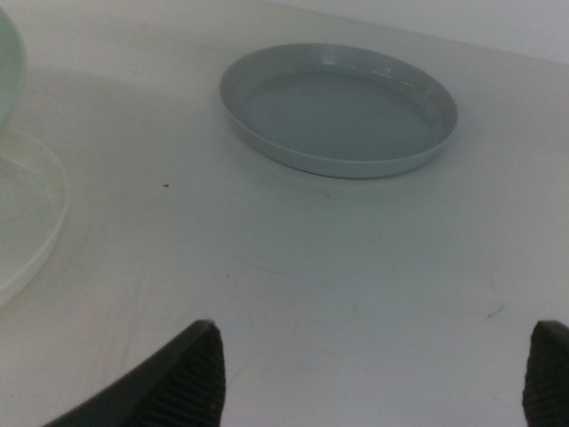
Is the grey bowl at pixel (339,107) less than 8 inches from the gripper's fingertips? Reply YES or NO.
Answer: NO
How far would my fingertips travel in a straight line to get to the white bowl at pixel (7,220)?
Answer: 10.3 inches
